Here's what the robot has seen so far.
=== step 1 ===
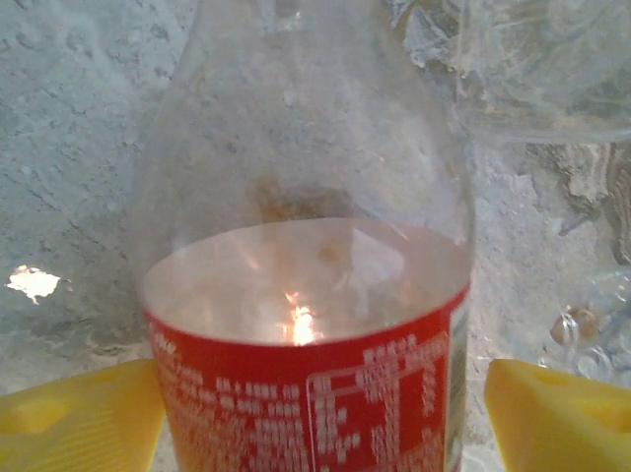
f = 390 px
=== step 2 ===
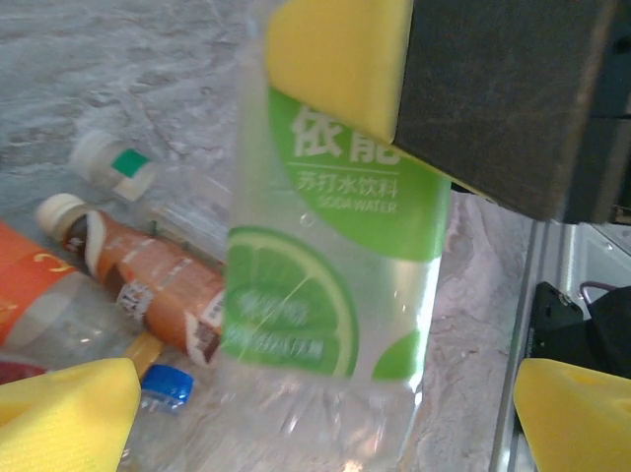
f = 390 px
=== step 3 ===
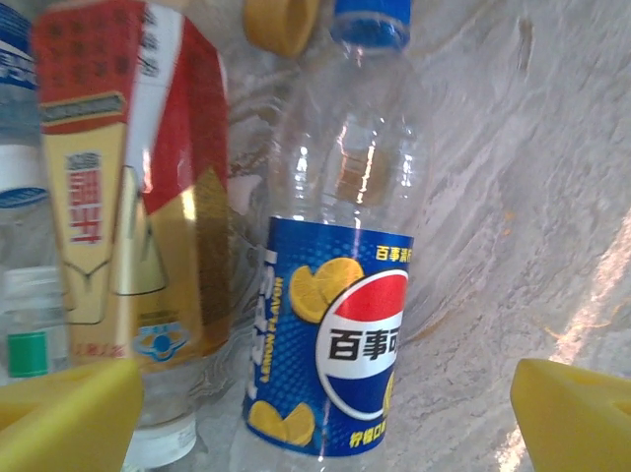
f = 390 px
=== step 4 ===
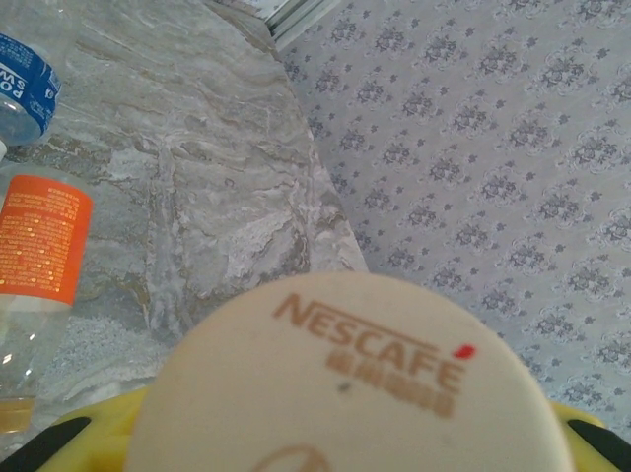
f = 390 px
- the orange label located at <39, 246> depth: 23.1 centimeters
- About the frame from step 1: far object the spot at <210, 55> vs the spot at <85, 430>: the spot at <210, 55>
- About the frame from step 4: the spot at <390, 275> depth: 71.1 centimeters
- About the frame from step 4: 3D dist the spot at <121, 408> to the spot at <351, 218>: 67.1 centimeters
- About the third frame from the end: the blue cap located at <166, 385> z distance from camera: 23.1 centimeters
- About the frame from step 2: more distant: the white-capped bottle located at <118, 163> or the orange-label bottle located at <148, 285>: the white-capped bottle
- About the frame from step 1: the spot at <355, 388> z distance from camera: 6.1 centimeters
